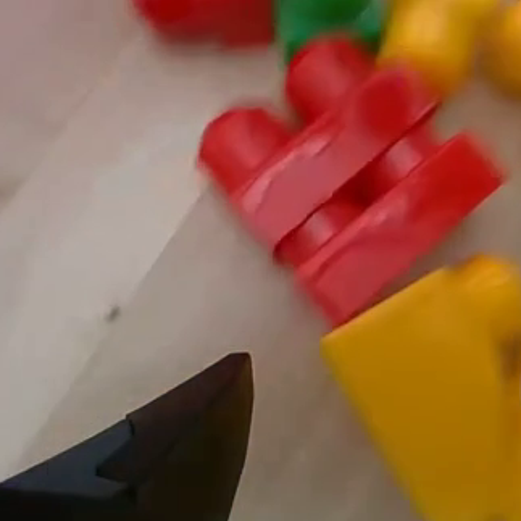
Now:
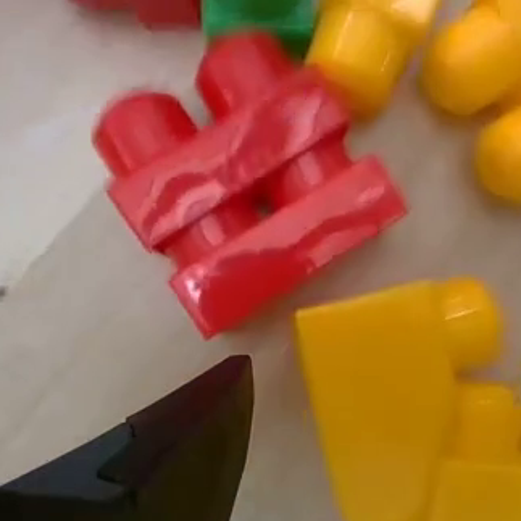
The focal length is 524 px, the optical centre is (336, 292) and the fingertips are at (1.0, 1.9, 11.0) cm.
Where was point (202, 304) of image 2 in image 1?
[320, 299]
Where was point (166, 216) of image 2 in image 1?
[278, 219]
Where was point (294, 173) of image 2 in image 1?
[388, 162]
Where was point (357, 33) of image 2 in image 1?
[430, 19]
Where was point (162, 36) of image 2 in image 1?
[240, 57]
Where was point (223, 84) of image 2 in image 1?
[310, 89]
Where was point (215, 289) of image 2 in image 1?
[329, 283]
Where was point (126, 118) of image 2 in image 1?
[224, 134]
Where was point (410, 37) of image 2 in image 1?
[476, 18]
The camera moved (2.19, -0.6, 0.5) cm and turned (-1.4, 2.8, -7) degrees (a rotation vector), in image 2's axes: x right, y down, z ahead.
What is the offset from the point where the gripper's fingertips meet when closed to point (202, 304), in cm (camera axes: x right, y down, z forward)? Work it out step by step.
Same point in image 1: (320, 299)
Lens distortion: small
Corrected for the turn = (320, 299) rotated by (1.4, -2.8, 7) degrees = (294, 283)
Disparity in x = 294 - 202 = 92 px
Pixels from centre = 294 - 336 = -42 px
Depth = (focal length * move right - pixels from centre * move ahead) / disparity = (524 * 2.19 - (-42) * 0.5) / 92 = (1147.56 - (-21)) / 92 = 1168.56 / 92 = 12.7 cm
Right of the camera = (x - centre x) * depth / focal length = (202 - 336) * 12.7 / 524 = -3.2 cm
Down from the camera = (y - centre y) * depth / focal length = (304 - 292) * 12.7 / 524 = 0.3 cm
Offset = (right, down, depth) - fingertips = (-3.2, 0.3, 12.7) - (1.0, 1.9, 11.0) = (-4.2, -1.6, 1.7) cm
Between the fingers? no
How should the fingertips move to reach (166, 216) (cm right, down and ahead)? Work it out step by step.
Same point in image 1: (278, 219)
Lens distortion: small
Corrected for the turn = (278, 219) rotated by (1.4, -2.8, 7) degrees = (262, 197)
Disparity in x = 262 - 166 = 96 px
Pixels from centre = 262 - 336 = -74 px
Depth = (focal length * move right - pixels from centre * move ahead) / disparity = (524 * 2.19 - (-74) * 0.5) / 96 = (1147.56 - (-37)) / 96 = 1184.56 / 96 = 12.3 cm
Right of the camera = (x - centre x) * depth / focal length = (166 - 336) * 12.3 / 524 = -4.0 cm
Down from the camera = (y - centre y) * depth / focal length = (216 - 292) * 12.3 / 524 = -1.8 cm
Offset = (right, down, depth) - fingertips = (-4.0, -1.8, 12.3) - (1.0, 1.9, 11.0) = (-5.0, -3.7, 1.3) cm
Between the fingers? no
